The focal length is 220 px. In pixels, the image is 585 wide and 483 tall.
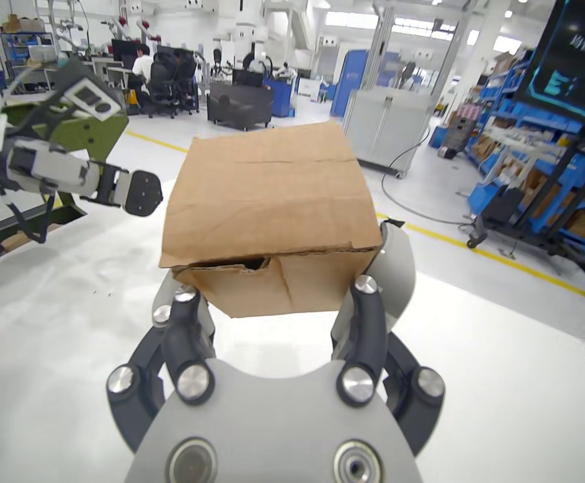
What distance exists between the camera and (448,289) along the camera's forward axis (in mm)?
408

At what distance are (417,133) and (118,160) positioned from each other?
11.130ft

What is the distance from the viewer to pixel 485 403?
260 mm

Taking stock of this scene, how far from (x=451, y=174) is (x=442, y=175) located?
269mm

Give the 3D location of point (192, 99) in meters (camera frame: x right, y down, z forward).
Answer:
(-1.727, -2.786, 4.285)

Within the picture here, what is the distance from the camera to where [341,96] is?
5.614 meters

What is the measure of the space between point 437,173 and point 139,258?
4.101m

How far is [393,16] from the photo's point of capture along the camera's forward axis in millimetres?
2225

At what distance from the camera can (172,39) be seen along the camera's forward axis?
5.211 meters

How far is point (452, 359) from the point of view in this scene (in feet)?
0.999

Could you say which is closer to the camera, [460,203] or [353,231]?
[353,231]

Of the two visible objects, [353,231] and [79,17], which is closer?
[353,231]

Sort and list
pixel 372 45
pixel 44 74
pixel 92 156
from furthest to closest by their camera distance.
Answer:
pixel 44 74 > pixel 372 45 > pixel 92 156

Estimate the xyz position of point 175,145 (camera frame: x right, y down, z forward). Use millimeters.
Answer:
(-1330, -1194, 2777)

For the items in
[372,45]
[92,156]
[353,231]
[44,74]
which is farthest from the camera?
[44,74]

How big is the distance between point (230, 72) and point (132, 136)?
2.214m

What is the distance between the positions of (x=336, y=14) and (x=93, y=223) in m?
7.270

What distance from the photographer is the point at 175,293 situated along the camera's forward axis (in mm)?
89

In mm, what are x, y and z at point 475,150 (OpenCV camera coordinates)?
(4028, -1813, 4121)

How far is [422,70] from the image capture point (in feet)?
9.080

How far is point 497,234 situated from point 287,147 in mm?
2780

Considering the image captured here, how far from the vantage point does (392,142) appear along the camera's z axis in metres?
2.689

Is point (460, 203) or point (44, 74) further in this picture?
point (44, 74)
